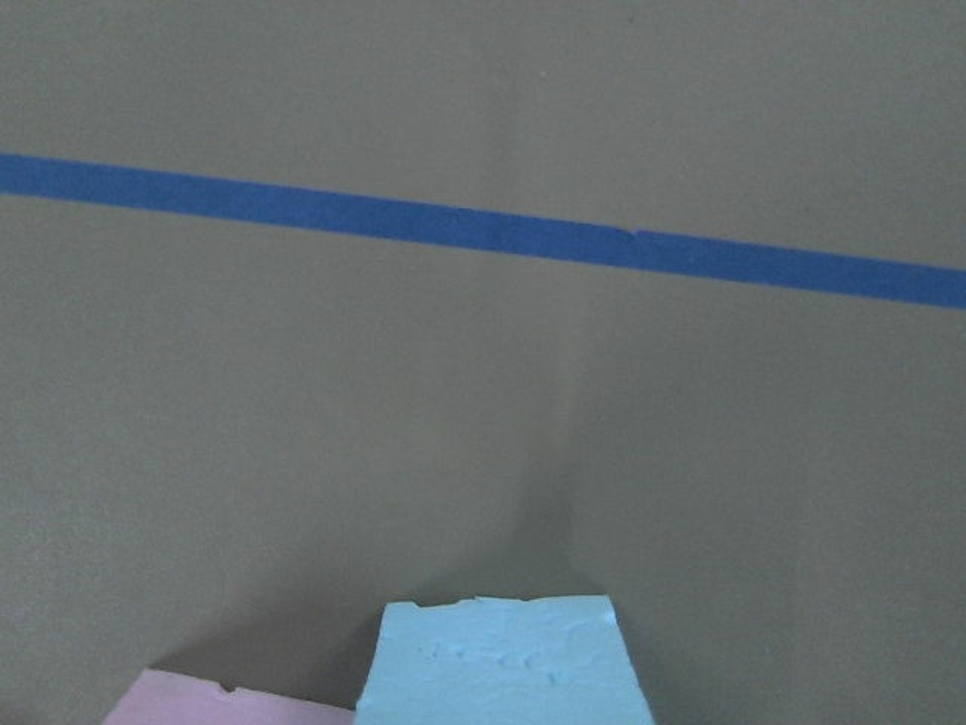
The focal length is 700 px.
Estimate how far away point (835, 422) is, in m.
0.186
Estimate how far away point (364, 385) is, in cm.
18.5
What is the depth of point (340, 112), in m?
0.176
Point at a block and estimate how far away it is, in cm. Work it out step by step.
Pixel: (480, 660)
Edge pixels: (375, 660), (628, 660)
Span in pixels = 628 - 375 = 253 px
Actual span ~ 5.9 cm
Depth = focal length * actual span / span in pixels = 700 * 5.9 / 253 = 16.3 cm
